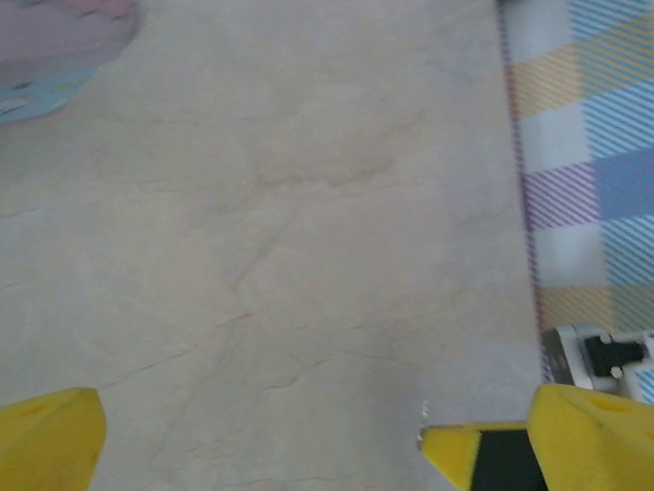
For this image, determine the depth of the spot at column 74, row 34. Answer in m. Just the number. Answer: 0.123
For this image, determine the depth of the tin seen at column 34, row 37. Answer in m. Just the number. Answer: 0.116
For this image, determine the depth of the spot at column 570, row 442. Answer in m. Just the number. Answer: 0.082
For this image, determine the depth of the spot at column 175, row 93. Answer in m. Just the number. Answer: 0.229
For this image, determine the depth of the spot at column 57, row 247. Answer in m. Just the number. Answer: 0.178
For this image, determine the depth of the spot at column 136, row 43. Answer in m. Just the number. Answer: 0.215
